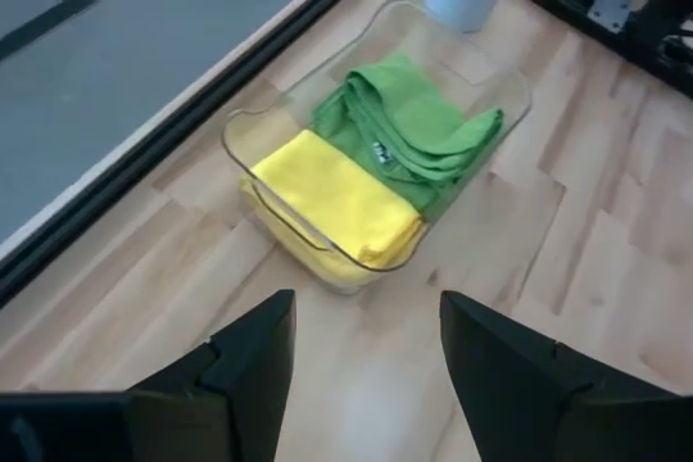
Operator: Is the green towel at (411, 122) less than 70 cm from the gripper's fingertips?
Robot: Yes.
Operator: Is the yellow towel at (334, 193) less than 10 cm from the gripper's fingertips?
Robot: No.
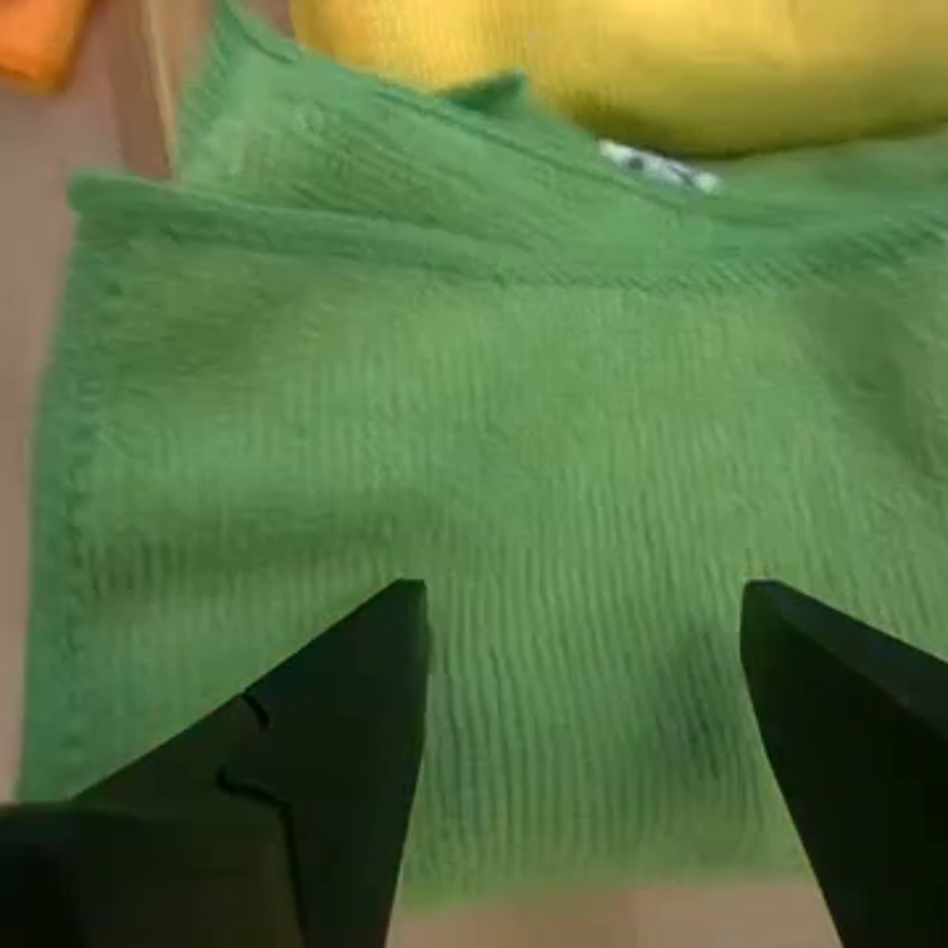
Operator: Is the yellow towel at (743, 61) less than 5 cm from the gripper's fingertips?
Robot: No.
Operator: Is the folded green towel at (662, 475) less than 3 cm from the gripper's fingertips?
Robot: No.
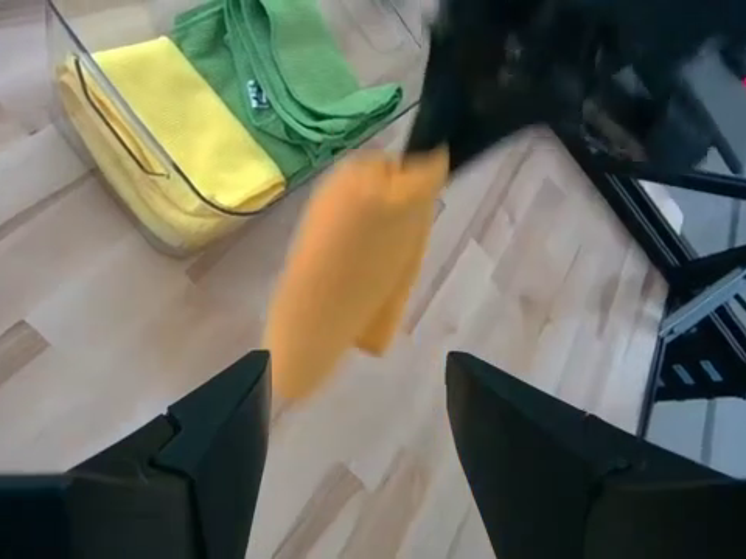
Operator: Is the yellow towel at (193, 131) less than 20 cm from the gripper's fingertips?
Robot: No.
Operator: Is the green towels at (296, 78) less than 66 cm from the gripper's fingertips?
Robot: Yes.
